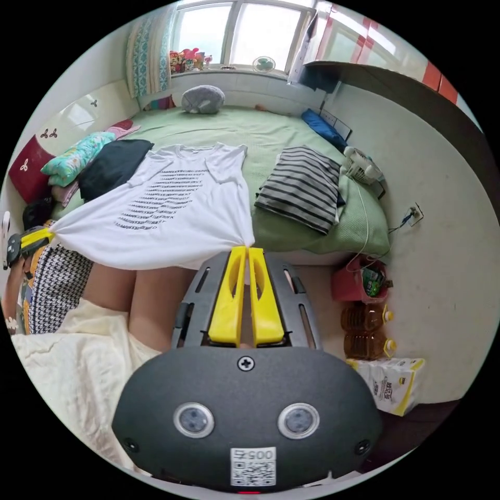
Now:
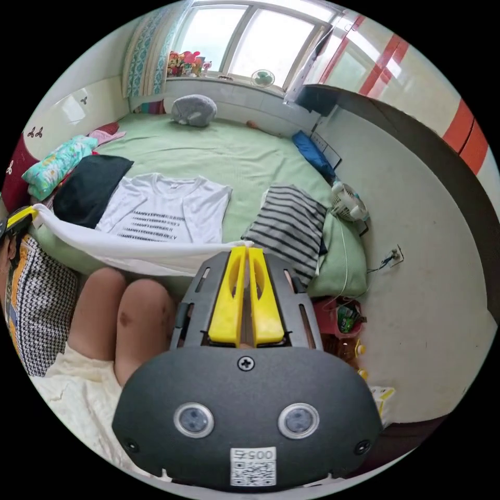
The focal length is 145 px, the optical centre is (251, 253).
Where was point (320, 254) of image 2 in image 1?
[338, 205]
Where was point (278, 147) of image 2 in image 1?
[289, 123]
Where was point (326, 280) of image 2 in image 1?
[347, 231]
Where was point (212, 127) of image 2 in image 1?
[223, 112]
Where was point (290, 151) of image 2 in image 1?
[301, 126]
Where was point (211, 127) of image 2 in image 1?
[222, 113]
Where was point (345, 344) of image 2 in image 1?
[372, 311]
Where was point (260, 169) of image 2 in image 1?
[273, 140]
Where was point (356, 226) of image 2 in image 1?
[373, 189]
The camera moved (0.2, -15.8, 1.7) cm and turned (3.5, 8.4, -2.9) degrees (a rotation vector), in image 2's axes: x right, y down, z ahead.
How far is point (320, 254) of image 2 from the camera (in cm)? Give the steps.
In image 1: (338, 205)
Lens distortion: too large to triangulate
Estimated depth ≈ 58.3 cm
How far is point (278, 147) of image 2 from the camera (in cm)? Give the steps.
In image 1: (289, 123)
Lens distortion: too large to triangulate
Estimated depth ≈ 110.4 cm
